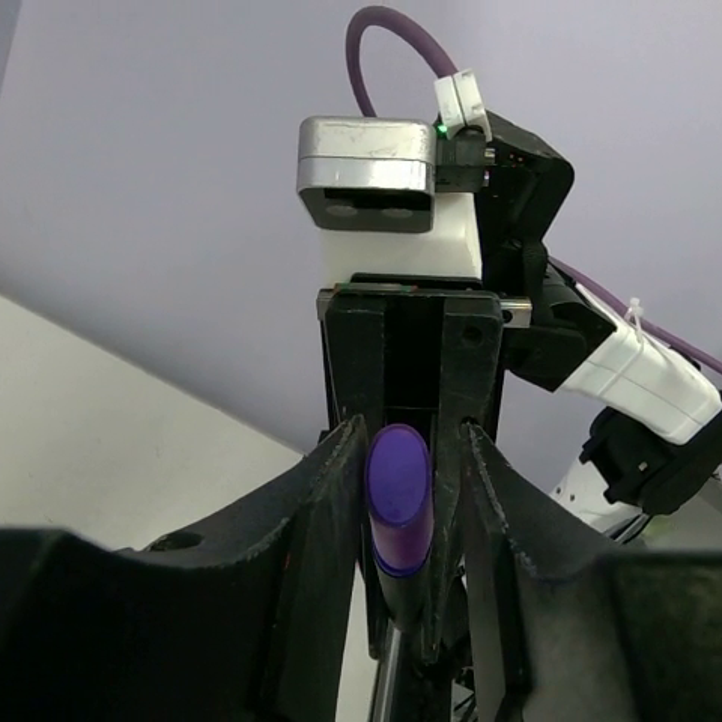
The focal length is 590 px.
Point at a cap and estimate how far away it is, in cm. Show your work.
Location: (399, 497)
Opposite edges: (368, 501), (431, 498)
Span in pixels = sqrt((431 - 368)**2 + (501 - 498)**2) = 63 px
Real span ~ 1.4 cm
Depth = focal length * real span / span in pixels = 590 * 1.4 / 63 = 13.1 cm
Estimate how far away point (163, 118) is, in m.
0.698
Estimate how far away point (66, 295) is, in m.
0.810
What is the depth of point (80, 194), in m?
0.745
